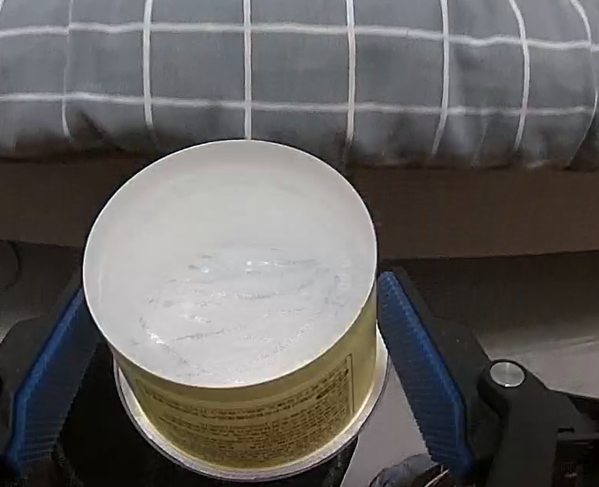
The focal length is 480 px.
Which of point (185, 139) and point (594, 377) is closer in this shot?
point (185, 139)

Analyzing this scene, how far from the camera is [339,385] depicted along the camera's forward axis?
4.14 inches

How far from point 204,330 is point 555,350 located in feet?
2.422

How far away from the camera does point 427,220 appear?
1.192 feet

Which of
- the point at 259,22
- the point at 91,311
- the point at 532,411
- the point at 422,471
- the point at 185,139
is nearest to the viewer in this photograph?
the point at 532,411

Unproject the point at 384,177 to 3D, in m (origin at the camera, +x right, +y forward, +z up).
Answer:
(0.055, 0.302, 0.041)

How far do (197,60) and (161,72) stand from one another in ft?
0.061

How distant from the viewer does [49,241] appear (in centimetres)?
43.2

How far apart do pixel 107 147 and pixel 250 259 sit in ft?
0.574

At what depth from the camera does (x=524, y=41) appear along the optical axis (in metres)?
0.210

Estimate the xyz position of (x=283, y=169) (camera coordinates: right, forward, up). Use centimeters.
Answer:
(-0.4, 11.1, 1.7)

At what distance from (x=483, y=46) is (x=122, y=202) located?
19.1cm

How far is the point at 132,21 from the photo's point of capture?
0.667 feet

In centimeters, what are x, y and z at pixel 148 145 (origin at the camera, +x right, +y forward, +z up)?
(-7.7, 23.2, 4.9)

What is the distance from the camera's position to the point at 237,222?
4.09 inches

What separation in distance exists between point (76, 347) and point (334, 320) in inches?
2.06

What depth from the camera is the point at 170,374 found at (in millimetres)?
85

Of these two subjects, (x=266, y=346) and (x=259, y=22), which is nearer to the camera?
(x=266, y=346)

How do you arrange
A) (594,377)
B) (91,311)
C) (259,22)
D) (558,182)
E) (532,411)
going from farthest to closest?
(594,377), (558,182), (259,22), (91,311), (532,411)

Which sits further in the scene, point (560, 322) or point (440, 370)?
point (560, 322)

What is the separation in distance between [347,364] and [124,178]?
0.251m

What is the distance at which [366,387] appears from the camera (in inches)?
5.08

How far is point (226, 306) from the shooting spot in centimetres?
9.4
